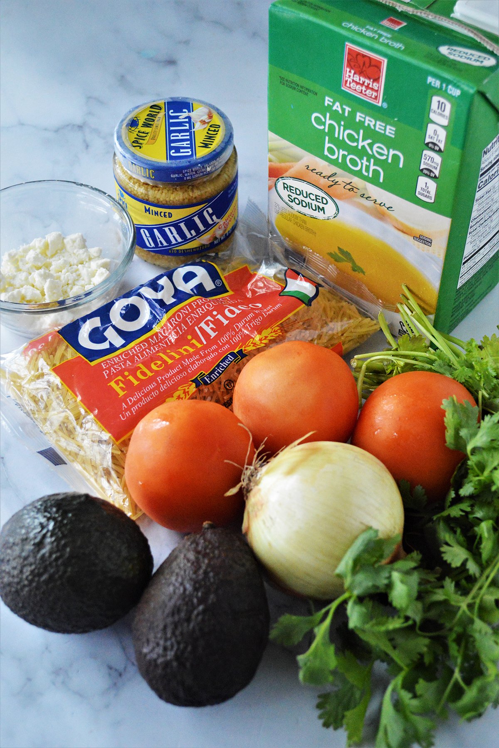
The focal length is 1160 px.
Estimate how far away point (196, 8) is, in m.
0.966
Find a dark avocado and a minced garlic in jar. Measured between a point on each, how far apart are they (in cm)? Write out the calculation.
Dark avocado: pixel (203, 621), depth ≈ 53.9 cm
Minced garlic in jar: pixel (177, 178), depth ≈ 72.6 cm
Gap in the image plane ≈ 23.9 cm
Depth gap = 72.6 − 53.9 = 18.7 cm
Straight-line distance = √(gap in the image plane² + depth gap²) = √(23.9² + 18.7²) = 30.3 cm
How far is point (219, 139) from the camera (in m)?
0.746
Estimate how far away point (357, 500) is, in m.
0.563
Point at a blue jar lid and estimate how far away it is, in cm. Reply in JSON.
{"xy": [173, 140], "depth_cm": 74.9}
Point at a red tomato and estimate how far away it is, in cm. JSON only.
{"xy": [411, 429], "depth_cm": 60.2}
